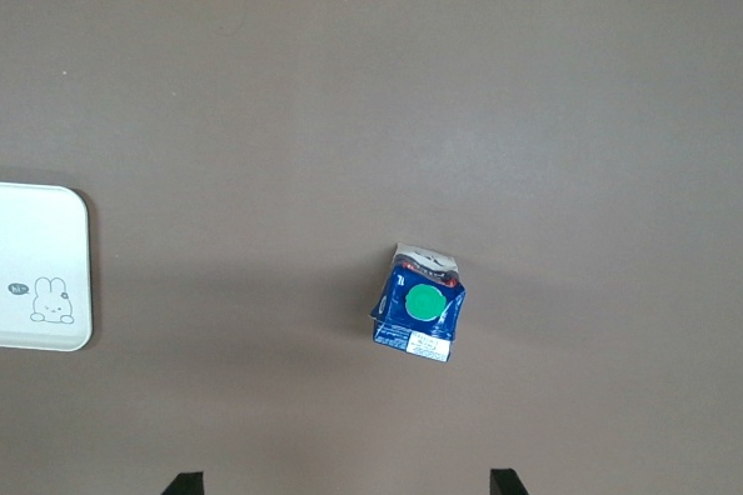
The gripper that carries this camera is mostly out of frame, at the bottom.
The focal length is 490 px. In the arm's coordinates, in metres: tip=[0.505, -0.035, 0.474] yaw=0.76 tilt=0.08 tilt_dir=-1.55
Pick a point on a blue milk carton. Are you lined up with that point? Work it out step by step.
Blue milk carton: at (417, 313)
Spot straight below the gripper: (381, 312)
Offset right in the image ≈ 0.032 m
Offset up in the image ≈ 0.002 m
Image right, in the arm's axes = (cos(yaw), sin(yaw)) = (cos(0.76), sin(0.76)) = (0.725, 0.689)
Image up, in the arm's axes = (-sin(yaw), cos(yaw)) = (-0.689, 0.725)
Move = offset right * image right + offset up * image up = 0.032 * (0.725, 0.689) + 0.002 * (-0.689, 0.725) = (0.022, 0.023) m
New position = tip + move = (0.505, -0.035) + (0.022, 0.023) = (0.527, -0.012) m
Distance to move = sqrt(0.022^2 + 0.023^2) = 0.032 m
Lined up (within 0.02 m)? 0.032 >= 0.02, so no
